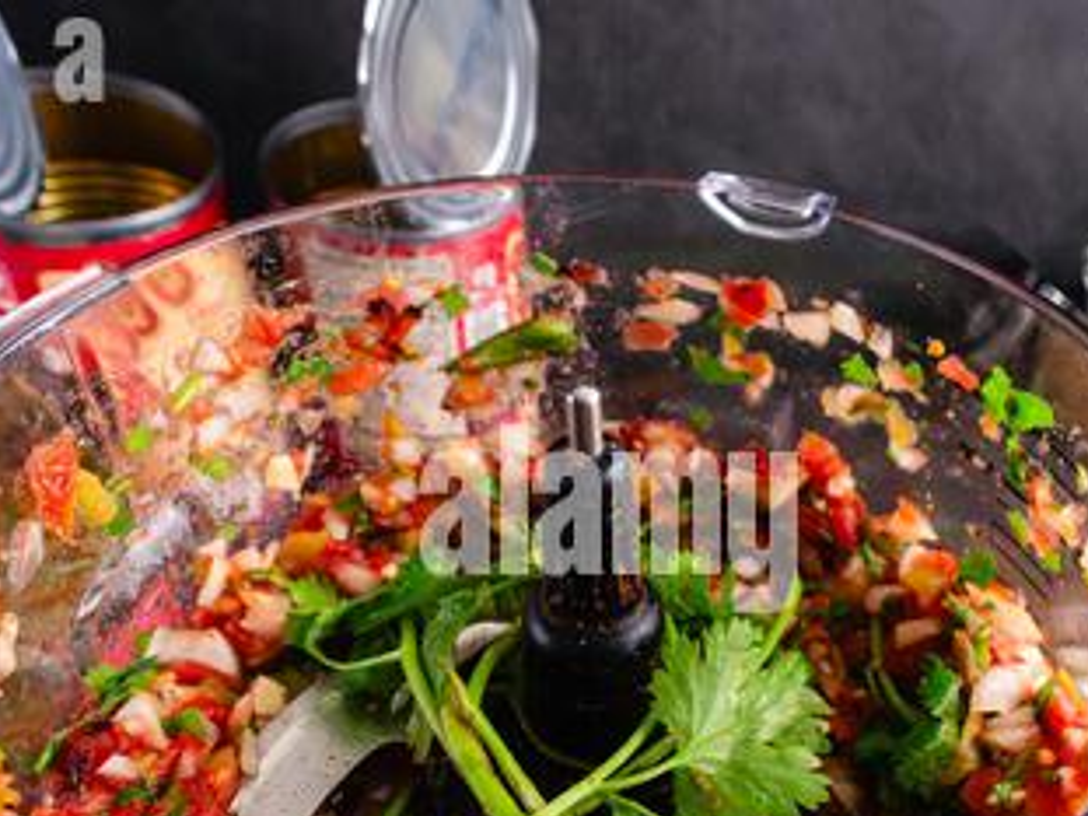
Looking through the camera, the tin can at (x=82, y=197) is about 75.4 cm away.
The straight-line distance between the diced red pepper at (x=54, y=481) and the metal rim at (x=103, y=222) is 12.1 cm.
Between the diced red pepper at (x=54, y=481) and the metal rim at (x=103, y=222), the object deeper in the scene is the metal rim.
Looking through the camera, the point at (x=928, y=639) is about 59.8 cm away.
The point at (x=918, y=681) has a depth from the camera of 59.4 cm.
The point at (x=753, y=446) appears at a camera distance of 64.5 cm.
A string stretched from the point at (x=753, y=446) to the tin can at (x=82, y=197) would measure 22.7 cm.
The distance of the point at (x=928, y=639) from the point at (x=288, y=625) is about 14.6 cm.
